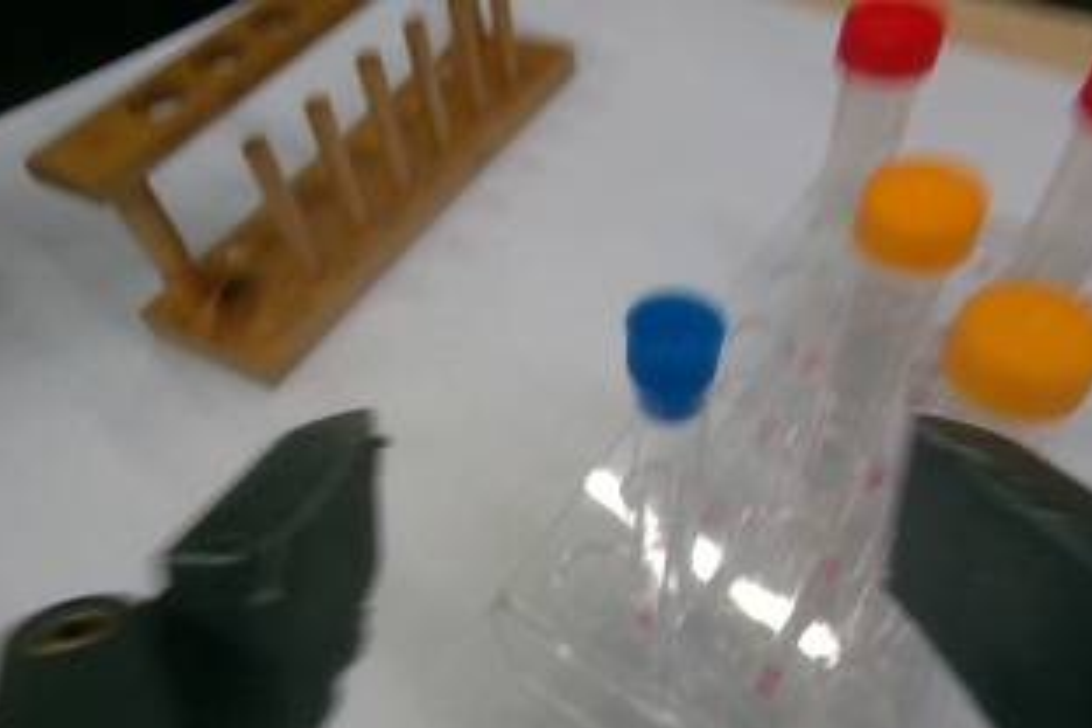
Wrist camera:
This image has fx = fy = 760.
**Checking: how far is the blue cap near (677, 320) from my camera right now? (Unit: inches) Roughly is fine. Number only.**
5

**Does the blue cap near (677, 320) measure less than 1 inch from side to side? True or false?**
true

**How far away does the end red-capped tube near (890, 57) sit from the point where this was shot? (Unit: inches) Roughly is fine. Number only.**
6

